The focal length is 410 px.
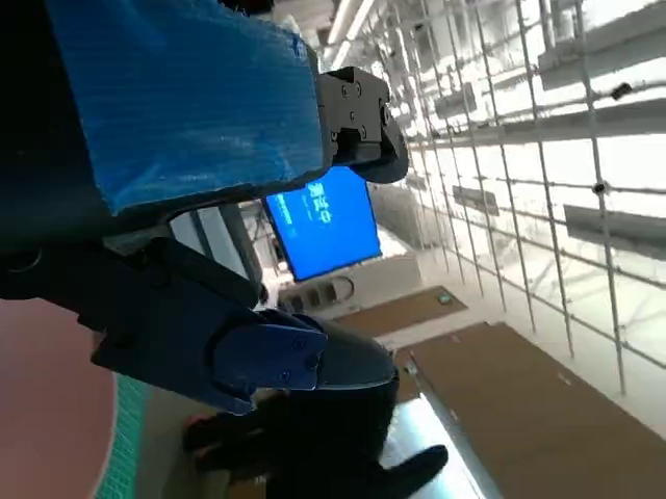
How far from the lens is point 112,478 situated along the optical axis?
0.431m

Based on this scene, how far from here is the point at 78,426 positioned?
293mm
